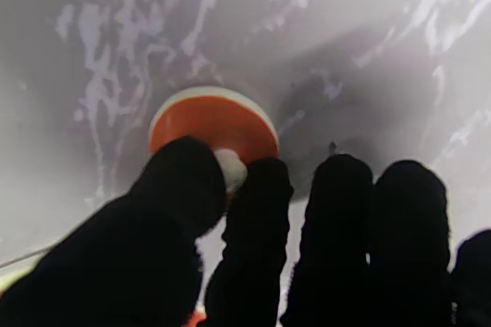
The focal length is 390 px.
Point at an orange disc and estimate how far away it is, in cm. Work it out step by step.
Pixel: (209, 113)
Edges: (155, 116), (274, 130)
Apparent size = sqrt((274 - 155)**2 + (130 - 116)**2) = 120 px
Physical size ~ 3.3 cm
Depth = focal length * physical size / apparent size = 390 * 3.3 / 120 = 10.7 cm
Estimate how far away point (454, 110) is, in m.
0.112
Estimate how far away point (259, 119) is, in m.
0.108
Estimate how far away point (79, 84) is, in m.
0.103
